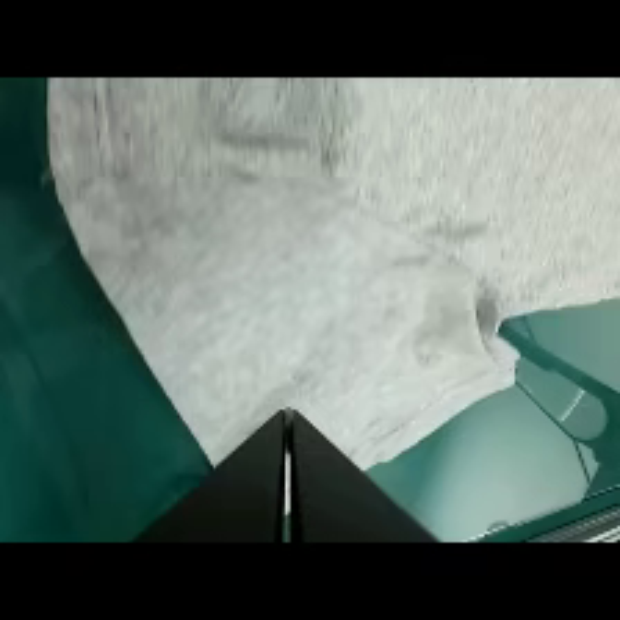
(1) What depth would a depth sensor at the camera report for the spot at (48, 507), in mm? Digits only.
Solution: 283
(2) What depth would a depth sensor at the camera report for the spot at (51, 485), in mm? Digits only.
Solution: 277
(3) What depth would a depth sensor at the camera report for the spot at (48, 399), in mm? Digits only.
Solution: 255
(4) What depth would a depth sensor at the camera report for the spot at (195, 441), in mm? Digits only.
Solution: 301
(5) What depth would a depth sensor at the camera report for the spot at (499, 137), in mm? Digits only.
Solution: 282
